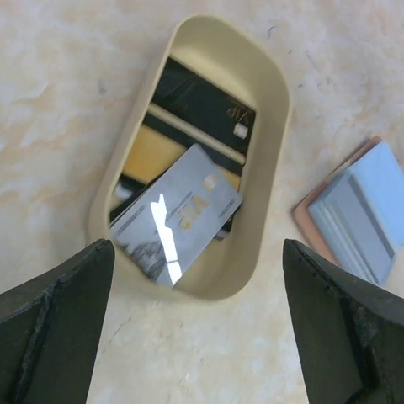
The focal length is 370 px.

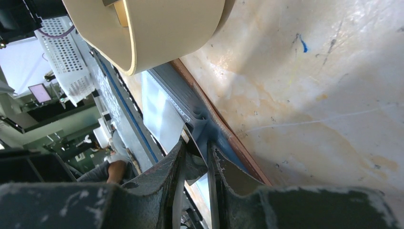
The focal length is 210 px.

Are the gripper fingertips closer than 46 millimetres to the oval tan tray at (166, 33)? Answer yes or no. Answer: no
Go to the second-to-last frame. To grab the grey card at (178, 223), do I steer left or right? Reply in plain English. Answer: It's left for the grey card at (178, 223).
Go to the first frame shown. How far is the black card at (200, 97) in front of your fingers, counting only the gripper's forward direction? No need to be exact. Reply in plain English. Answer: It's 153 millimetres.
